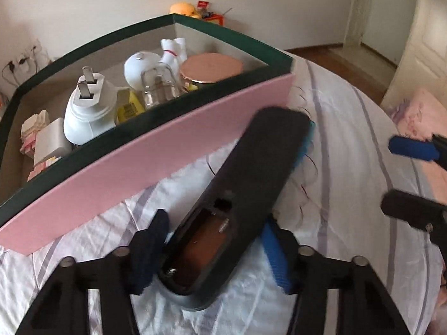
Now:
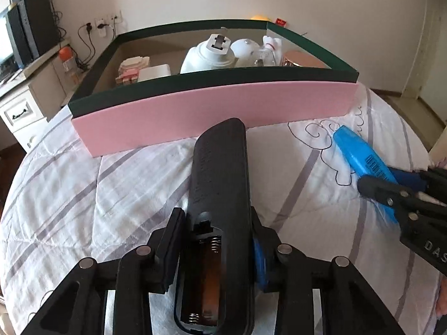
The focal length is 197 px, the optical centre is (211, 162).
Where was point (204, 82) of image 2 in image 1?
[75, 166]
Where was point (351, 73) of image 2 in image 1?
[281, 63]
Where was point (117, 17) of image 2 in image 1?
[36, 46]
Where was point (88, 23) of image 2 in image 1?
[10, 62]
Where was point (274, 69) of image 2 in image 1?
[159, 110]
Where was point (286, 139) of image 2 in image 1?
[207, 185]
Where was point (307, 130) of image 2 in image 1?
hidden
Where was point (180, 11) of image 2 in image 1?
[96, 21]
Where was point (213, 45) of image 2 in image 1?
[81, 95]
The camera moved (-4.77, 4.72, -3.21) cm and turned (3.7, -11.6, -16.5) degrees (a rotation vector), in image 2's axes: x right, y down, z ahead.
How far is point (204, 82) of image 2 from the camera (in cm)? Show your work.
Match in image 1: (75, 166)
Lens distortion: too large to triangulate
Depth ≈ 13.2 cm
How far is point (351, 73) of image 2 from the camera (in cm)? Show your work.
Match in image 1: (281, 63)
Lens distortion: too large to triangulate
Depth ≈ 14.7 cm
